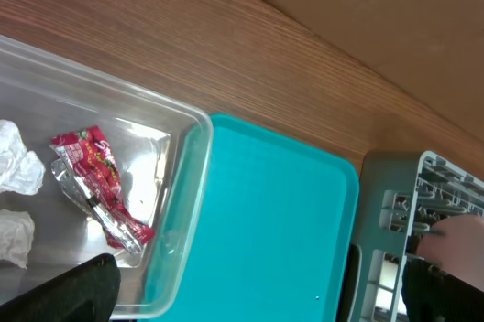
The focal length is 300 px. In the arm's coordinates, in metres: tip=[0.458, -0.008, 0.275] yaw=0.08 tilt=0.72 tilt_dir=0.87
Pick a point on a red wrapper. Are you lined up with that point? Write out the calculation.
Red wrapper: at (82, 146)
Spot straight below the gripper: (130, 201)
Gap right in the picture ≈ -0.049 m
Gap up in the picture ≈ 0.056 m
Picture right, in the arm's axes = (cos(yaw), sin(yaw)) = (cos(0.08), sin(0.08)) = (0.997, 0.080)
Picture up, in the arm's axes = (-sin(yaw), cos(yaw)) = (-0.080, 0.997)
Move = gap right × picture right + gap up × picture up = -0.049 × (0.997, 0.080) + 0.056 × (-0.080, 0.997) = (-0.053, 0.052) m
Goal = tip + move = (0.458, -0.008) + (-0.053, 0.052) = (0.405, 0.044) m
Length of the move = √((-0.053)² + 0.052²) = 0.074 m
Lined up (within 0.02 m)? 0.074 ≥ 0.02, so no
